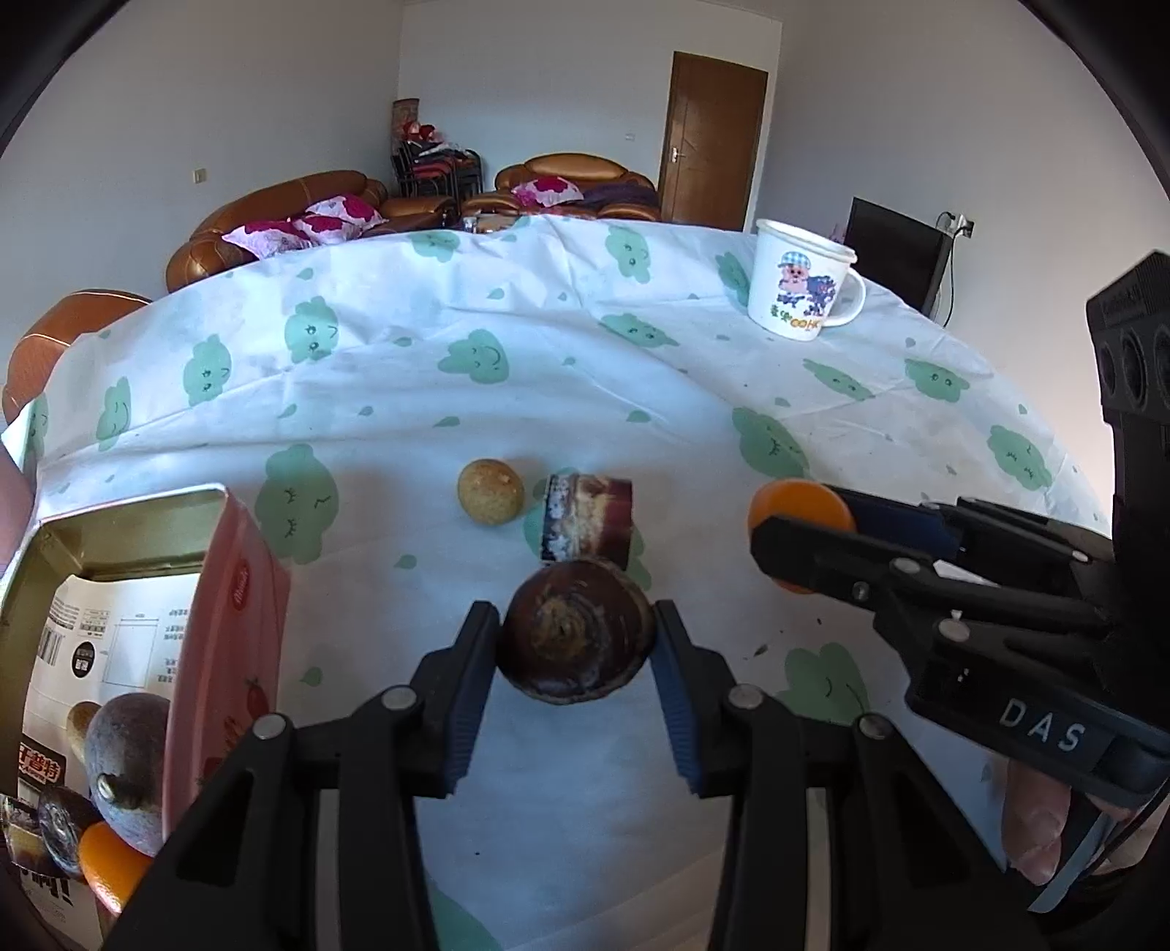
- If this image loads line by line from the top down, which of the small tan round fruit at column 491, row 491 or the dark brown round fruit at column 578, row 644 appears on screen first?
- the small tan round fruit
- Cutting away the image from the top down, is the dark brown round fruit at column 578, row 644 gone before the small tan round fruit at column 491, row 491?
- no
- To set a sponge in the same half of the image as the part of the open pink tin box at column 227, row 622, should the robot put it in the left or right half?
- left
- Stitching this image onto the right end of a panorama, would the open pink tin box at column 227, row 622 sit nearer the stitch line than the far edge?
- yes
